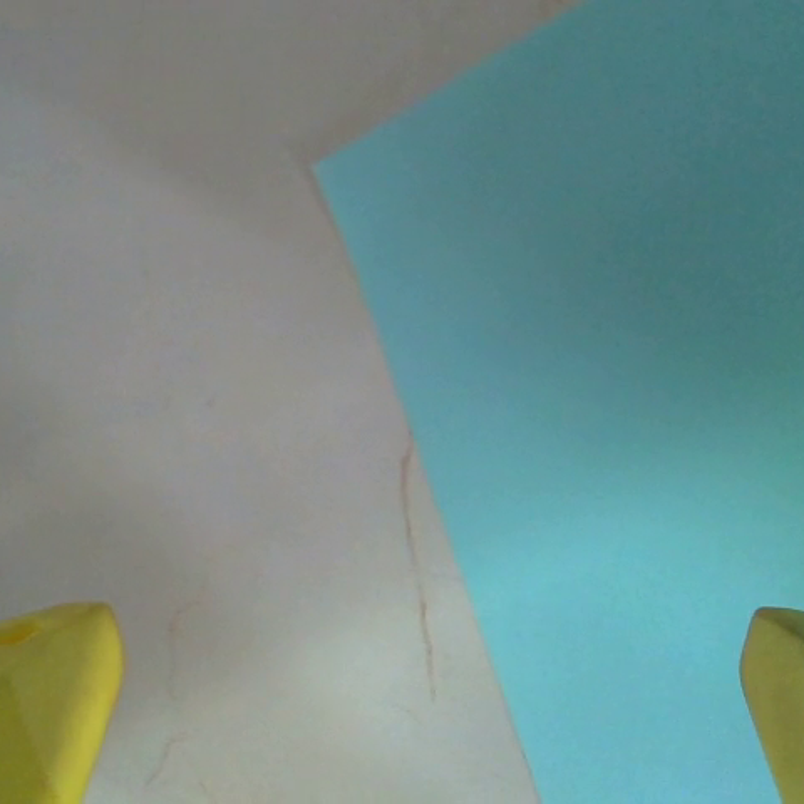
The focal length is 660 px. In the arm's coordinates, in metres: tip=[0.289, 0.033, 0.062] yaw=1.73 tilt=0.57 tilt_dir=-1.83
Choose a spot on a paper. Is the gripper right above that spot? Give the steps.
Paper: pixel (655, 250)
Where the gripper would land: (555, 515)
Gap right in the image ≈ 0.016 m
Gap up in the image ≈ 0.053 m
Image right, in the arm's axes = (cos(yaw), sin(yaw)) = (cos(1.73), sin(1.73)) = (-0.159, 0.987)
Image up, in the arm's axes = (-sin(yaw), cos(yaw)) = (-0.987, -0.159)
Move = gap right × image right + gap up × image up = 0.016 × (-0.159, 0.987) + 0.053 × (-0.987, -0.159) = (-0.055, 0.007) m
Goal = tip + move = (0.289, 0.033) + (-0.055, 0.007) = (0.234, 0.040) m
Distance to move = √((-0.055)² + 0.007²) = 0.055 m
Lined up (within 0.02 m)? 0.055 ≥ 0.02, so no
